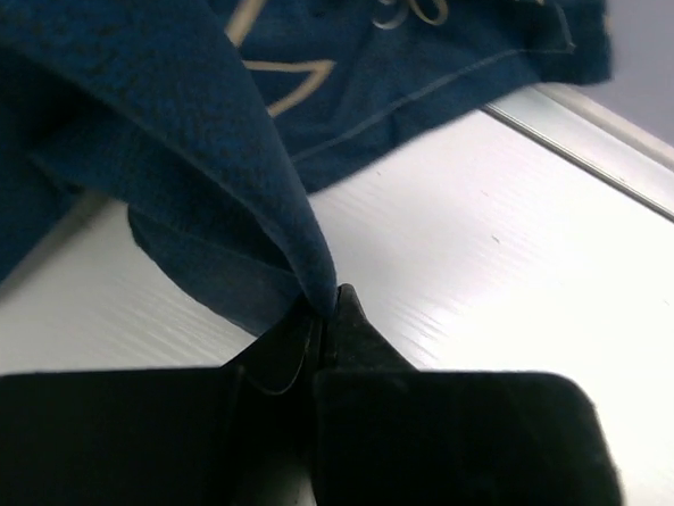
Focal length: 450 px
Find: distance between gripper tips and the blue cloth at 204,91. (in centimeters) Estimated at 8.0 cm.
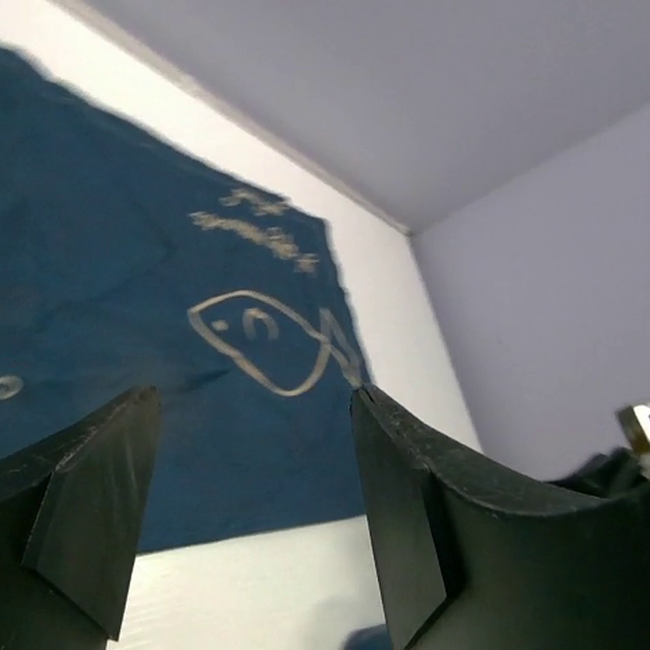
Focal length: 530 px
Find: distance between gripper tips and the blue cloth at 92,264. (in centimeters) Estimated at 26.0 cm.
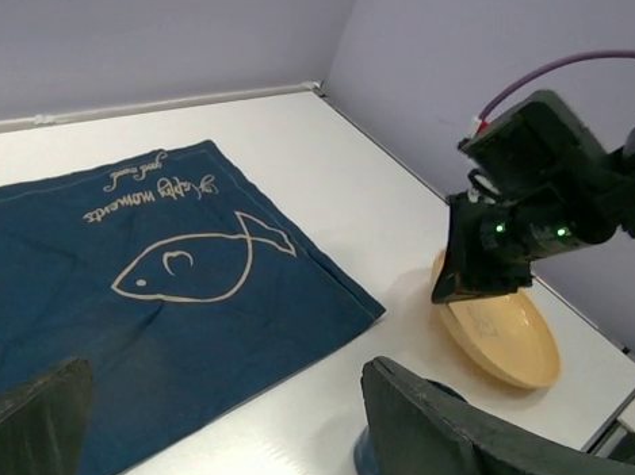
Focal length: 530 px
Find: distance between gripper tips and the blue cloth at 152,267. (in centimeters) Estimated at 44.0 cm.
